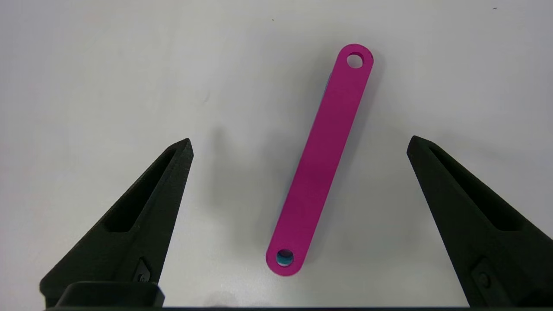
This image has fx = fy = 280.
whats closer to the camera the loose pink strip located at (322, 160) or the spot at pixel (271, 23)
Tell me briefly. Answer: Looks like the loose pink strip located at (322, 160).
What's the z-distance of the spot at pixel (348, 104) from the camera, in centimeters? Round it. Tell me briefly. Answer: 15 centimetres.
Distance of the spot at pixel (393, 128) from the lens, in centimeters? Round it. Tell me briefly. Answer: Roughly 16 centimetres from the viewpoint.
